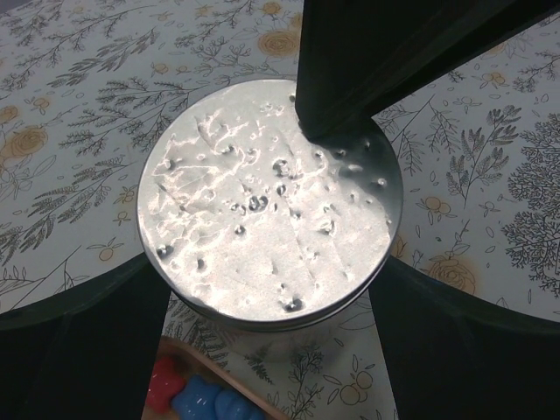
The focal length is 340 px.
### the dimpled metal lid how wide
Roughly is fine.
about 8 cm

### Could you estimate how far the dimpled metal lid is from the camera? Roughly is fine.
about 10 cm

